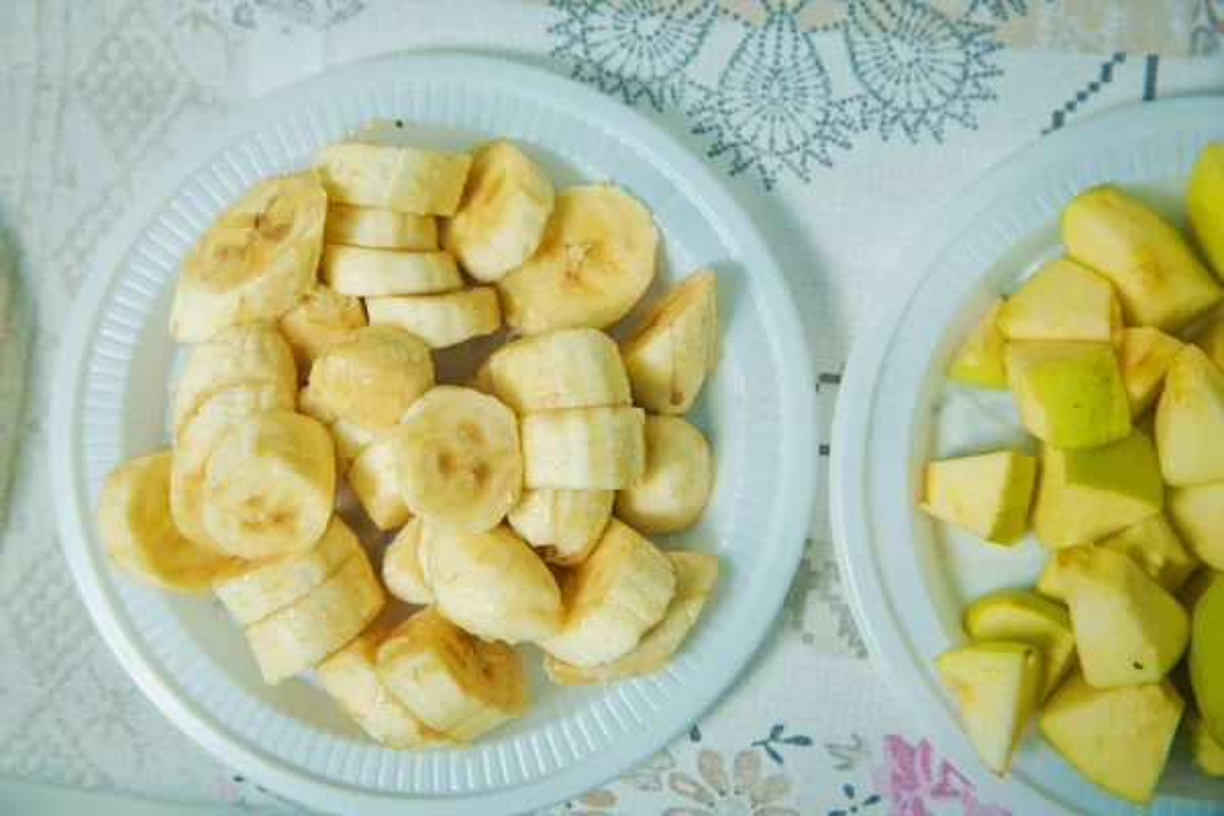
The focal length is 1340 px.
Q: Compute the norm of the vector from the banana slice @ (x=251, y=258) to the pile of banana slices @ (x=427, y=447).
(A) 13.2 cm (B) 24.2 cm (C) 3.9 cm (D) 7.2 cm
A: D
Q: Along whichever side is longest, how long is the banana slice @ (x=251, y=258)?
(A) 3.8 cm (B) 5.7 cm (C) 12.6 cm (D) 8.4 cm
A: B
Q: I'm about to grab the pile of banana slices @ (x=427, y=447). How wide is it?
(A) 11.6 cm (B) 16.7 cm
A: B
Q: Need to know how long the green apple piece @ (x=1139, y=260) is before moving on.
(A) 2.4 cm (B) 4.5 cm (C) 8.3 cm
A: B
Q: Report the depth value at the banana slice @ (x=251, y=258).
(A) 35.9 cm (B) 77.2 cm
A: A
